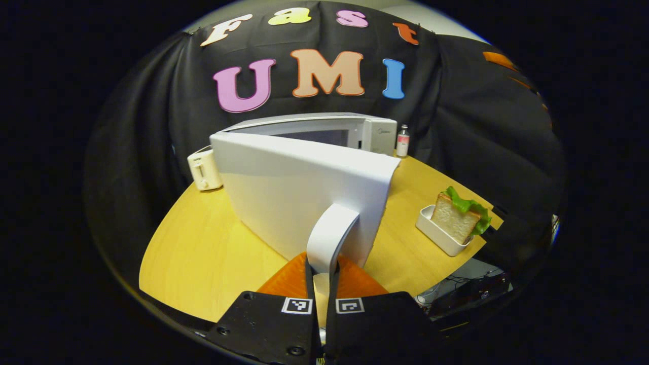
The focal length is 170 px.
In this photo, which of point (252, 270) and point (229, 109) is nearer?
point (252, 270)

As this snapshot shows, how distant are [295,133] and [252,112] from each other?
18.59 inches

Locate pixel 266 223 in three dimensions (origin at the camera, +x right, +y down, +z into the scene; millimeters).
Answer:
(-86, 63, 221)

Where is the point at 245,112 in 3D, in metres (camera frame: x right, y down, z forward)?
(-0.359, -0.377, 0.600)

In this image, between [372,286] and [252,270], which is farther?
[252,270]

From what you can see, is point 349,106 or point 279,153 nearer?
point 279,153

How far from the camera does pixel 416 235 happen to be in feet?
0.987

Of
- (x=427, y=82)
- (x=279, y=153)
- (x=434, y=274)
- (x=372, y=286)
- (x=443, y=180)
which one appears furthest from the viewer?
(x=427, y=82)

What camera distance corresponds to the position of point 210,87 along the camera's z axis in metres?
0.471

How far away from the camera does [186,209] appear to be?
0.390 m

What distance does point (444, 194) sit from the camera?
229 mm

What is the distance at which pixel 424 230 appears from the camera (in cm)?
29.3

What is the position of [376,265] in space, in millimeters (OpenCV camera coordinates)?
(92, 163, 247)

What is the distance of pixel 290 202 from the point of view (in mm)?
148

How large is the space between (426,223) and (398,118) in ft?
2.368

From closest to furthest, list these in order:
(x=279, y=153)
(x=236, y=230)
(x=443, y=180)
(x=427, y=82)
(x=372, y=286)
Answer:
1. (x=372, y=286)
2. (x=279, y=153)
3. (x=236, y=230)
4. (x=443, y=180)
5. (x=427, y=82)

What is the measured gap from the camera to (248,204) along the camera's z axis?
231 millimetres

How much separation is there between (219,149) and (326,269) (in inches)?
9.63

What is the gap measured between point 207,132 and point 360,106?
2.494 feet

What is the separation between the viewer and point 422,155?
913 mm

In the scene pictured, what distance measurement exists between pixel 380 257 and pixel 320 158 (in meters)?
0.257

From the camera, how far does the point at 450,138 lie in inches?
31.00

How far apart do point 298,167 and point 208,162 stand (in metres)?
0.513
